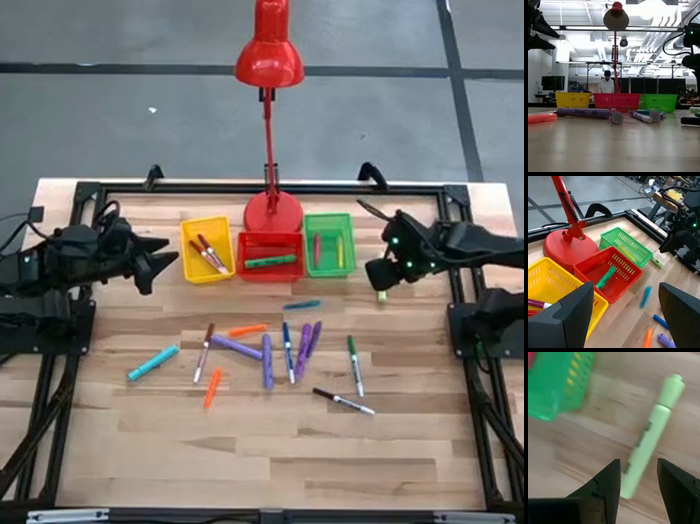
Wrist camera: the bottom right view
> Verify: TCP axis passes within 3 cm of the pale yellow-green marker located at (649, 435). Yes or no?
yes
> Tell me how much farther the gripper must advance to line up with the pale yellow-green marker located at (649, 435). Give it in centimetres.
3.7
